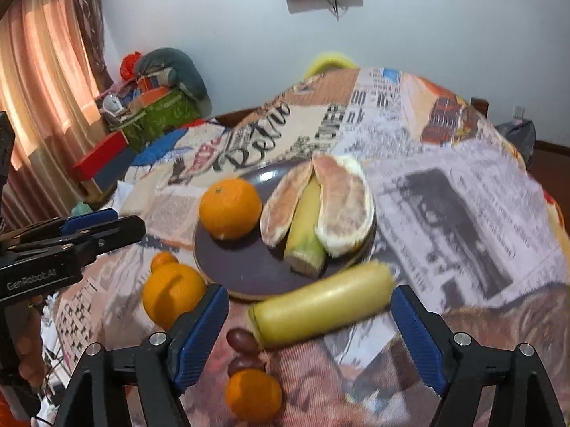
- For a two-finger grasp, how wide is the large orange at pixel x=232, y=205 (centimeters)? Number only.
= 6.3
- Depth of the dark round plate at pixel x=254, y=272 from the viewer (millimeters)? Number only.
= 225
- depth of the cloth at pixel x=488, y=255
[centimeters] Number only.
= 19.5
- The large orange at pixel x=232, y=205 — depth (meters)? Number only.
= 0.224
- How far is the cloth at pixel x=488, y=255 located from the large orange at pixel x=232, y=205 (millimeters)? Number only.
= 253
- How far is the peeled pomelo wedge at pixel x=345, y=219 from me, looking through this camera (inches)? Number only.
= 8.0
